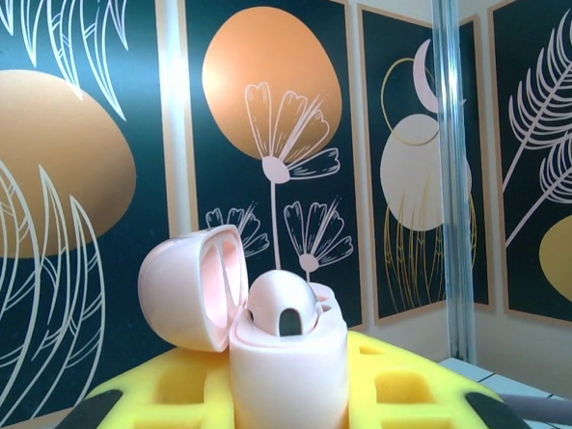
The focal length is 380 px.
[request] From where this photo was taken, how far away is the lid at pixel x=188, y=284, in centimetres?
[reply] Approx. 6.7 cm.
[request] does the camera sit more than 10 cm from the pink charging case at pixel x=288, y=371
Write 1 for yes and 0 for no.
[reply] 0
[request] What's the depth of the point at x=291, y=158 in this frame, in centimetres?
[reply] Approx. 65.2 cm.
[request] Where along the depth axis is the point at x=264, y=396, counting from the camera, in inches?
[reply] Approx. 2.3 in.
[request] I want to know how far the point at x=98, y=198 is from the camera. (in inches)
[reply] Approx. 19.7 in.
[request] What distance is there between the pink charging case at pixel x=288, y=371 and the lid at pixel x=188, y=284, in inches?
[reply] Approx. 0.9 in.
